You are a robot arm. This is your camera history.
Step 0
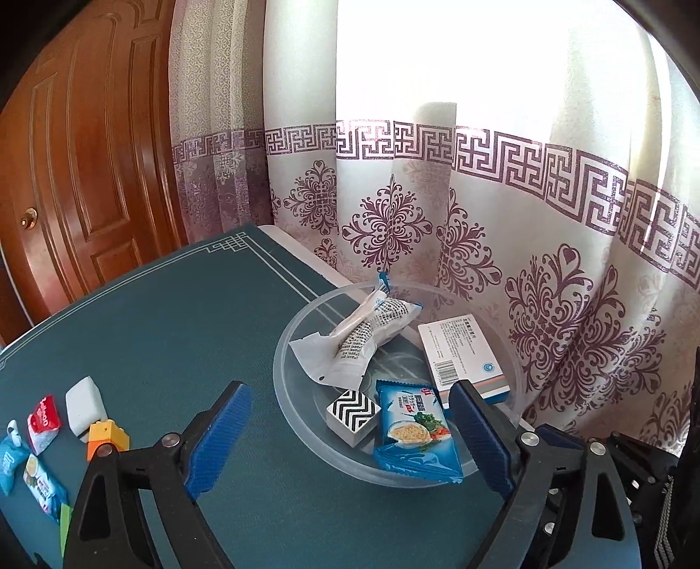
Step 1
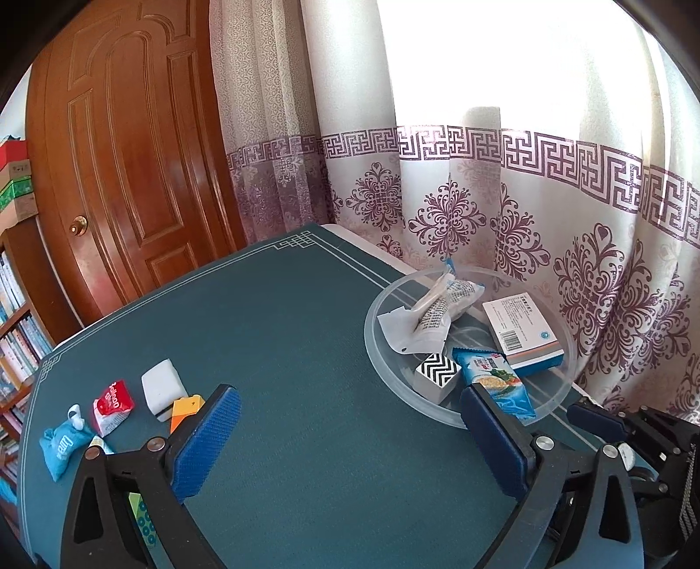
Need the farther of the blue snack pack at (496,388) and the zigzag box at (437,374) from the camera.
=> zigzag box
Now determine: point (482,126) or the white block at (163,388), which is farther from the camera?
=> point (482,126)
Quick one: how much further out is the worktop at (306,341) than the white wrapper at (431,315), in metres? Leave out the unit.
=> 0.047
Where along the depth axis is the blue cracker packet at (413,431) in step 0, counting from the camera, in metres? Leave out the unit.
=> 0.158
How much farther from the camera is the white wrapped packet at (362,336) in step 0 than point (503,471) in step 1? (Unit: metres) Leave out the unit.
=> 0.163
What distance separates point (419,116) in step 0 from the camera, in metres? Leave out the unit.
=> 0.266
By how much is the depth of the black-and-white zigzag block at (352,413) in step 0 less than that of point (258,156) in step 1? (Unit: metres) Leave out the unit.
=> 0.309
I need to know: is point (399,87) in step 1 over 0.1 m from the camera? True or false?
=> True.
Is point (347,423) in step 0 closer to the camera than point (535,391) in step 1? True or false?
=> True.
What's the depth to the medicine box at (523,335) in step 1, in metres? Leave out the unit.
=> 0.235
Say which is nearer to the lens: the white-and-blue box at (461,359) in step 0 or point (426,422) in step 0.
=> point (426,422) in step 0
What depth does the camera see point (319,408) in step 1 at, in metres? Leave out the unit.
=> 0.233
